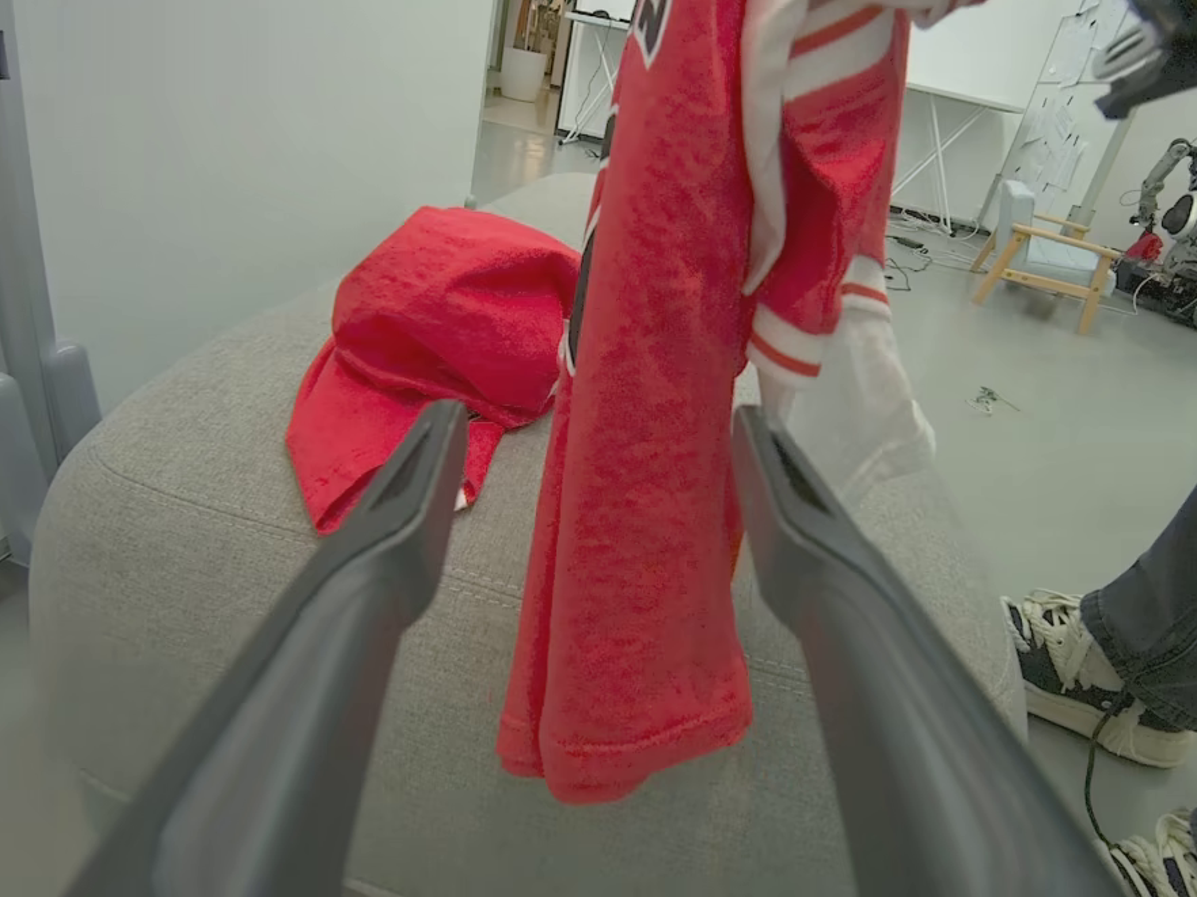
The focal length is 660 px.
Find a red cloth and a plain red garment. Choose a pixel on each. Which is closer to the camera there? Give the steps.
Red cloth: at (453, 299), depth ≈ 33.0 cm
Plain red garment: at (744, 183), depth ≈ 14.5 cm
Depths: 14.5 < 33.0
Closer to the camera: plain red garment
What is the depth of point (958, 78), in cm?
305.0
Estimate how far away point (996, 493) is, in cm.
124.2
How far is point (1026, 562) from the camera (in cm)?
105.8
